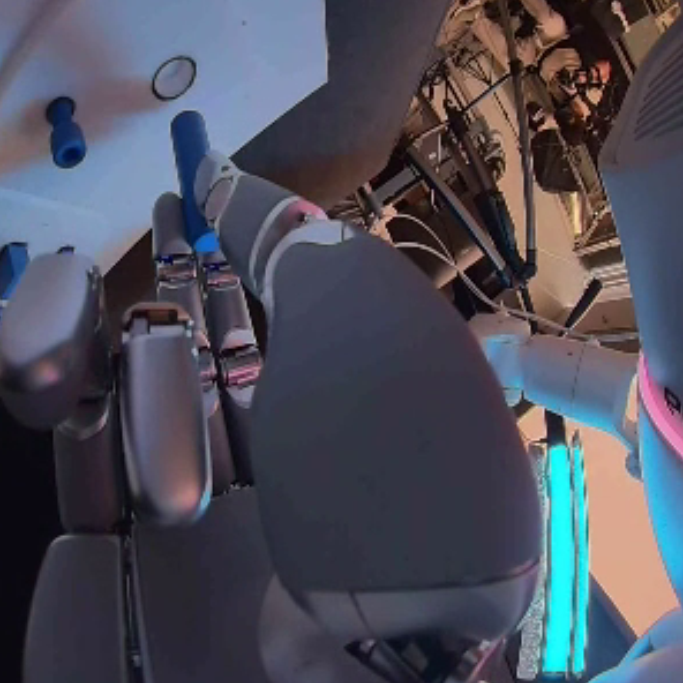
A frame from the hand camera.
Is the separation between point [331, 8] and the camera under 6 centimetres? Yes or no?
No.
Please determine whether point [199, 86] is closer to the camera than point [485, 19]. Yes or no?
Yes.
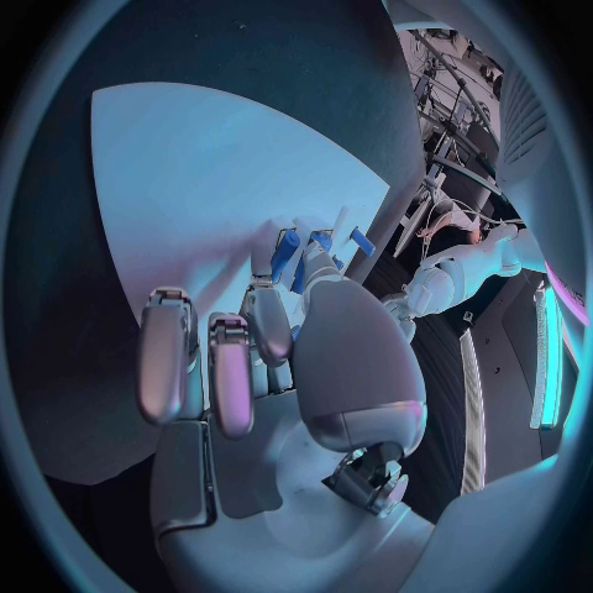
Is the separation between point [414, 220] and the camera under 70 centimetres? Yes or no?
No.
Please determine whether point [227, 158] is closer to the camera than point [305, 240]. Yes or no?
Yes.
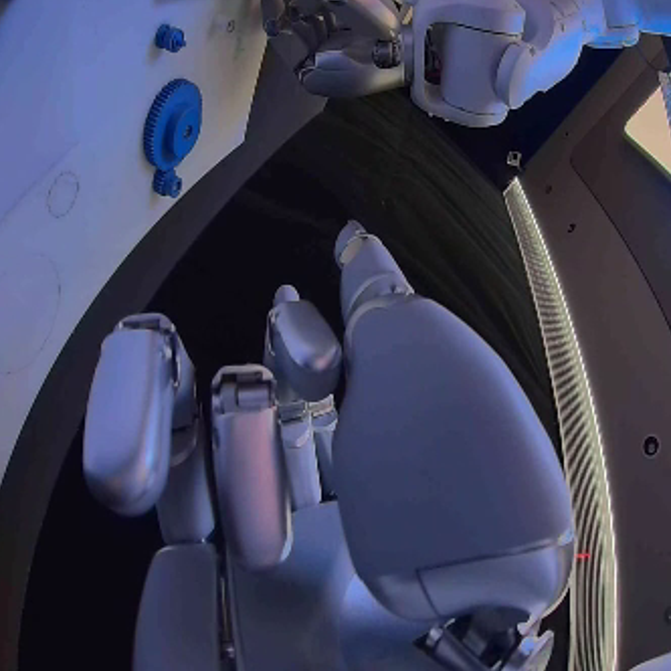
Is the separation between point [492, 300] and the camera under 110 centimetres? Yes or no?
No.
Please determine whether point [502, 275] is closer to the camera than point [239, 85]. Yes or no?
No.
